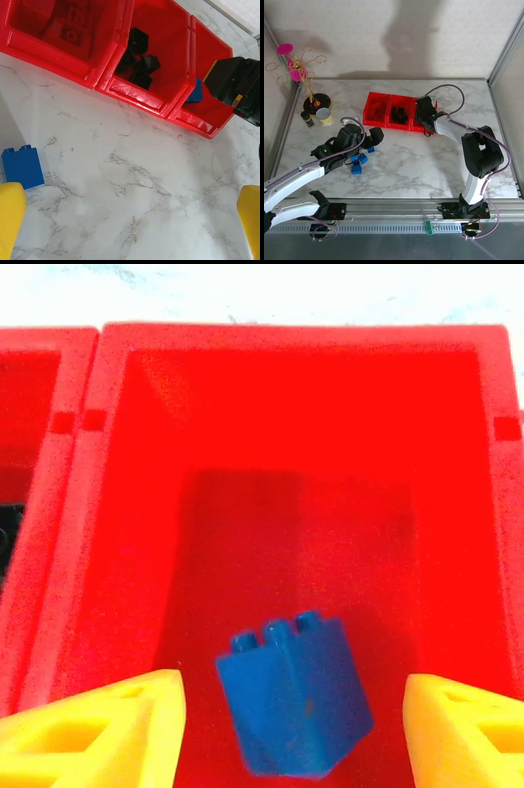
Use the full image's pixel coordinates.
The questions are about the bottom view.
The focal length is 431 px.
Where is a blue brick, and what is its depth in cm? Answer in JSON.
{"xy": [294, 699], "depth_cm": 12.2}
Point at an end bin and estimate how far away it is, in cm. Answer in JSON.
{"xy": [304, 406], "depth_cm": 14.6}
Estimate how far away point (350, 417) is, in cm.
15.1
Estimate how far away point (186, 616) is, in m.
0.176
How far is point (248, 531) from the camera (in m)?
0.186
